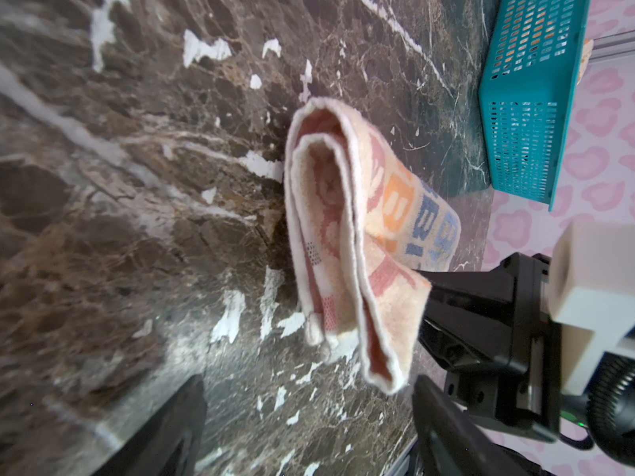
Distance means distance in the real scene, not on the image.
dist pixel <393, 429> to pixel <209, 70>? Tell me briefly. distance from pixel <393, 429> to pixel <209, 70> is roughly 14.7 inches
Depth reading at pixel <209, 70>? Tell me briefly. Pixel <209, 70> has a depth from the camera of 3.9 inches.
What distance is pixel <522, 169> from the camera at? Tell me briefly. Pixel <522, 169> is at a depth of 19.3 inches.
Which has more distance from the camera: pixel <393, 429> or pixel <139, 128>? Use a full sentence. Between pixel <139, 128> and pixel <393, 429>, the greater distance from the camera belongs to pixel <393, 429>.
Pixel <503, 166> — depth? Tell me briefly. Looking through the camera, pixel <503, 166> is about 20.0 inches away.
